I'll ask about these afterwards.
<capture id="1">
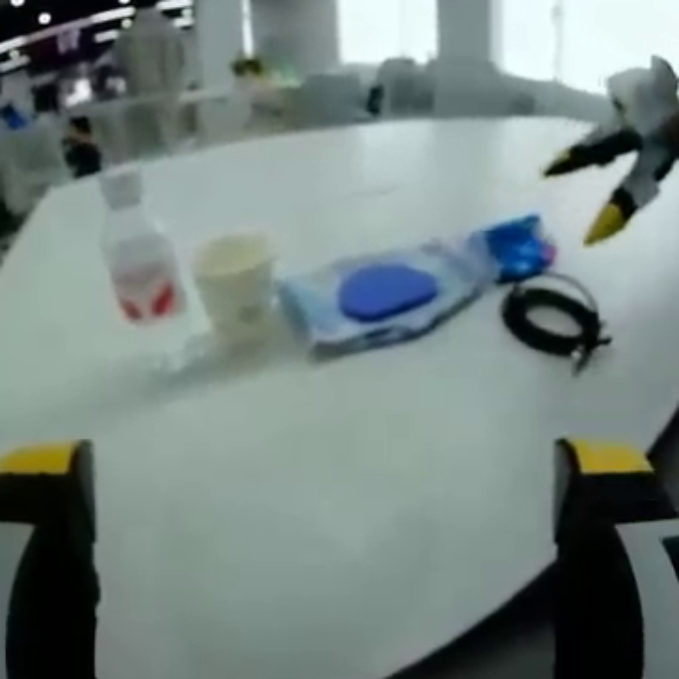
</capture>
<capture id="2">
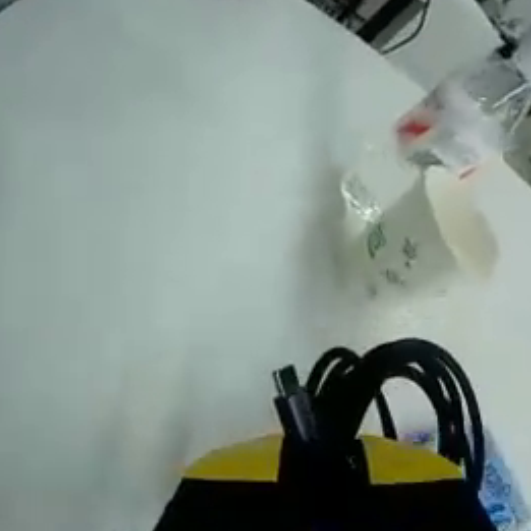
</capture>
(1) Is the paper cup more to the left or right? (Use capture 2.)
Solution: right
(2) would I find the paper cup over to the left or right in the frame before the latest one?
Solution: left
